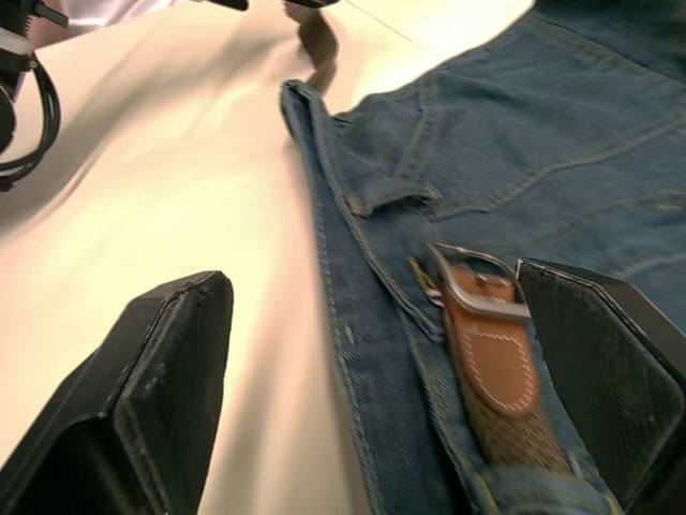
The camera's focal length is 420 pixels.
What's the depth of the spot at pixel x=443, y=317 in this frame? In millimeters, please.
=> 168
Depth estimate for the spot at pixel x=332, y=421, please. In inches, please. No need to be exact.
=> 6
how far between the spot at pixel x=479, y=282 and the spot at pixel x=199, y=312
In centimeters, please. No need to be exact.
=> 13
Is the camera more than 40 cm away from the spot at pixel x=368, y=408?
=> no
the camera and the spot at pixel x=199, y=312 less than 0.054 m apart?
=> no
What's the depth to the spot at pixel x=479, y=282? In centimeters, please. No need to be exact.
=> 17
